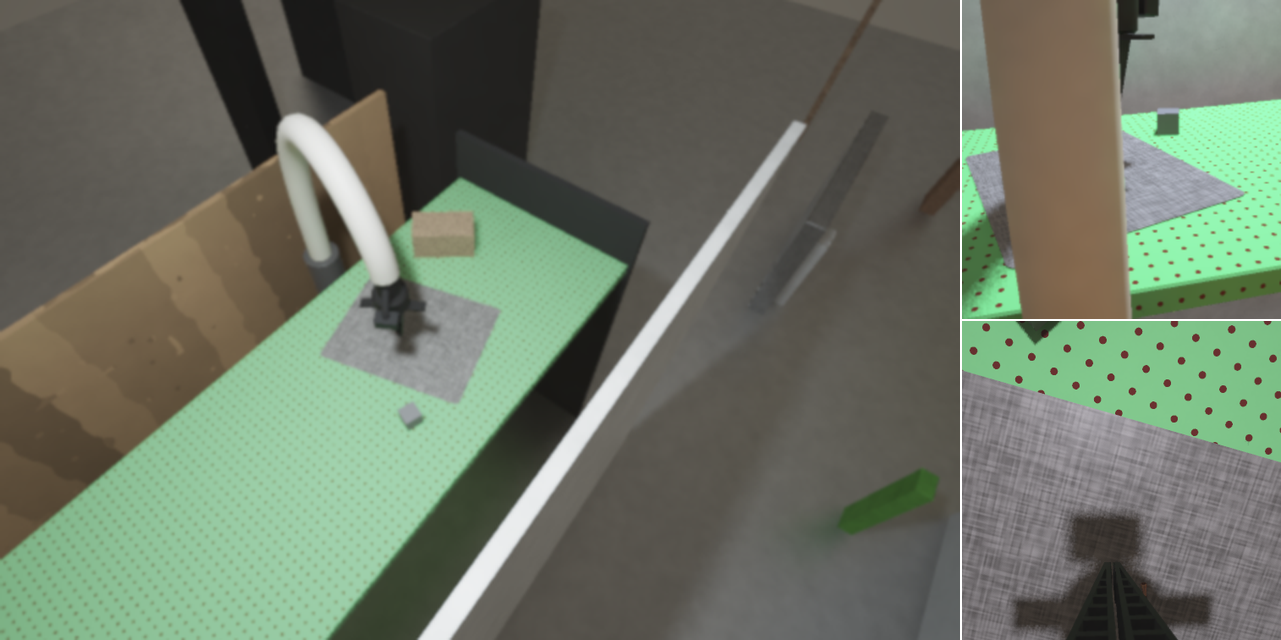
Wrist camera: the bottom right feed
Q: What is the remaining forward travel for the fingers to reach the bolt (cm)? Digits only.
A: 5
Q: Does reaching the bolt mean moving the hand left or right?
A: right
Q: What up/down adjustment of the end effector, in its own frame, centers it on the bolt (cm)?
A: 4 down
